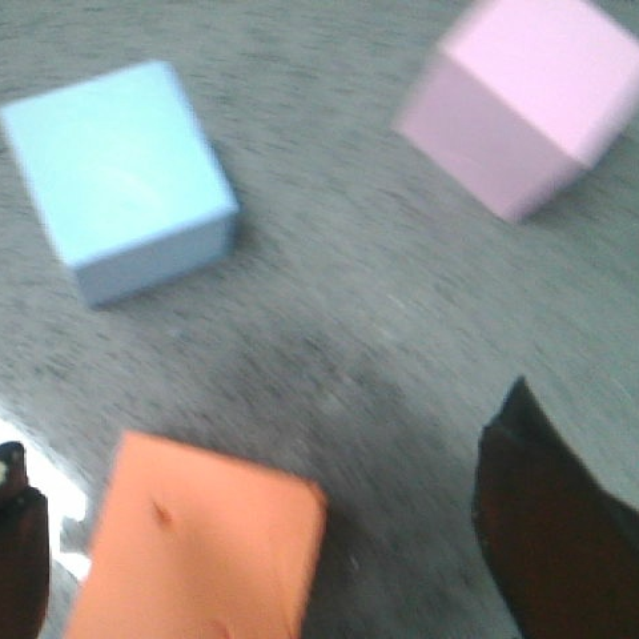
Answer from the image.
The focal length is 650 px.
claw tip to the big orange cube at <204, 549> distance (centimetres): 8.8
